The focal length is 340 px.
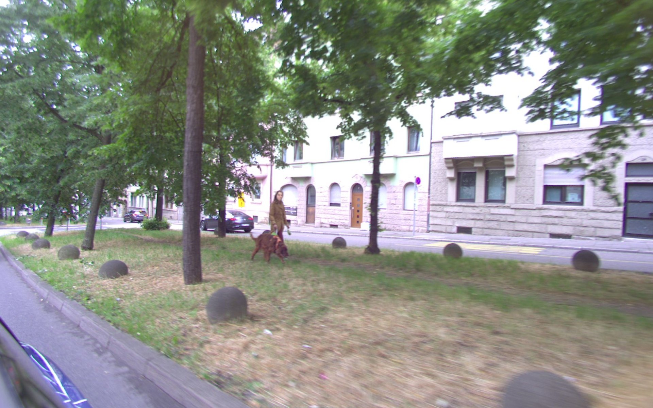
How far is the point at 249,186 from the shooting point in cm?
1171

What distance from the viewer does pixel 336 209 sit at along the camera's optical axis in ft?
76.4

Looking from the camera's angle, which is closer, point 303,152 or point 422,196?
point 422,196

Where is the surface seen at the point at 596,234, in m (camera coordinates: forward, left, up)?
(13.95, -11.29, -1.28)

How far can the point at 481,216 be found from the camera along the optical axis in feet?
54.9

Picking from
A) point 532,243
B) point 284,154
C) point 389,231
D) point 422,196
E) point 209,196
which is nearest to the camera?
point 209,196

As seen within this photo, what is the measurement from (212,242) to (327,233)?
9.68 metres

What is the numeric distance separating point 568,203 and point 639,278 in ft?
34.6

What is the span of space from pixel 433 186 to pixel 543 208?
512 cm

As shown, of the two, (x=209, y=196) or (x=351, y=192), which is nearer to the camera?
(x=209, y=196)

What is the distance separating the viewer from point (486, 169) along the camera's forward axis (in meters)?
16.8

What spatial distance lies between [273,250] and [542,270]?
18.2ft

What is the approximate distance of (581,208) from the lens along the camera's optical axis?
14239 millimetres

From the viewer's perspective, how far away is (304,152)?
2492 cm

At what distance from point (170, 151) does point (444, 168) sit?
14292 millimetres

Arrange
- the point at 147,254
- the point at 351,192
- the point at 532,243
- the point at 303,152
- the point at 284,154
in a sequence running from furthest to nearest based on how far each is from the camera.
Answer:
the point at 303,152 → the point at 351,192 → the point at 532,243 → the point at 284,154 → the point at 147,254

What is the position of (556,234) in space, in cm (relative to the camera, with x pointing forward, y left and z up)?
(1498, -1036, -136)

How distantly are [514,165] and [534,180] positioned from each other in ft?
3.56

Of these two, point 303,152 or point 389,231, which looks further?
point 303,152

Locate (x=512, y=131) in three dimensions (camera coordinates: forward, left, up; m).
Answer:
(15.14, -8.53, 3.11)

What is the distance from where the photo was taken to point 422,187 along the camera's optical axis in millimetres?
18789

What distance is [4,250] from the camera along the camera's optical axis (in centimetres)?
1183

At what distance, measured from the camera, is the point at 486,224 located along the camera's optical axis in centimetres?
1662
